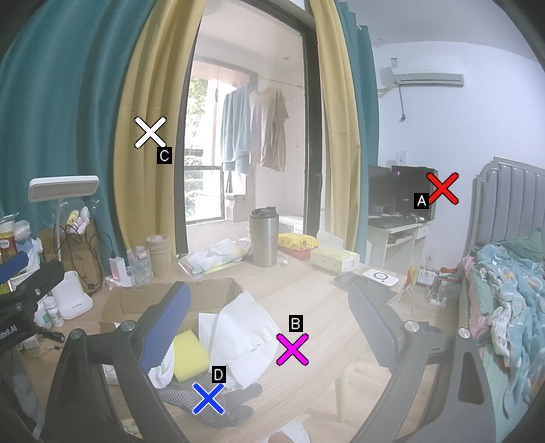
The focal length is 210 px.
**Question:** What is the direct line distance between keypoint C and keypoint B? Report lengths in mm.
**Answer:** 643

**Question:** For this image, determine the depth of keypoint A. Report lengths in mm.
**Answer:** 1459

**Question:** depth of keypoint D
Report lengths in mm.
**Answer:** 172

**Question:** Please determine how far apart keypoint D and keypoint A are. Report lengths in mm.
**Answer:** 2186

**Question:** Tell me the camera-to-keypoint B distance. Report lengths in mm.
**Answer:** 300

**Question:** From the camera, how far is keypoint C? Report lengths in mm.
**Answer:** 502

